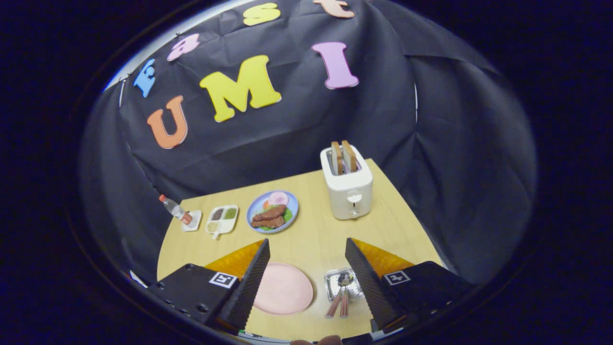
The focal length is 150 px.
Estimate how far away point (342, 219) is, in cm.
45.8
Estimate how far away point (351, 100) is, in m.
0.623
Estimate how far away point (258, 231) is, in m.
0.451
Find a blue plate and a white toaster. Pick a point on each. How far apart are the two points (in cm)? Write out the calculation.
Blue plate: pixel (256, 209), depth: about 55.1 cm
White toaster: pixel (350, 186), depth: about 36.3 cm
Difference in the image plane: about 32.5 cm
Depth difference = 55.1 - 36.3 = 18.8 cm
Distance = sqrt(difference in the image plane^2 + depth difference^2) = sqrt(32.5^2 + 18.8^2) = 37.5 cm
